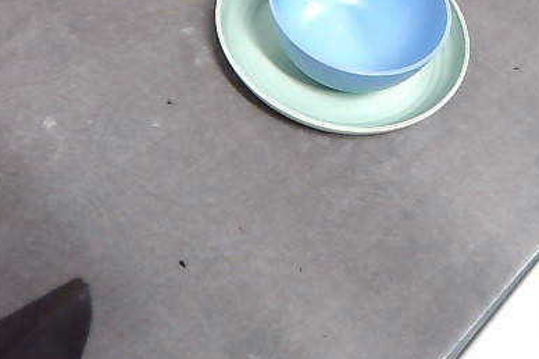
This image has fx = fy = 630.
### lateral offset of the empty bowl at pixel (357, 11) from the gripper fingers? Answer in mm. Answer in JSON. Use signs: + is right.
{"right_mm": 27}

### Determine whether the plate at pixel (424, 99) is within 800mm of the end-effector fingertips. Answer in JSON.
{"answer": true}

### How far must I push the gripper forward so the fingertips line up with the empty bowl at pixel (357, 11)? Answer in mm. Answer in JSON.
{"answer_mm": 415}

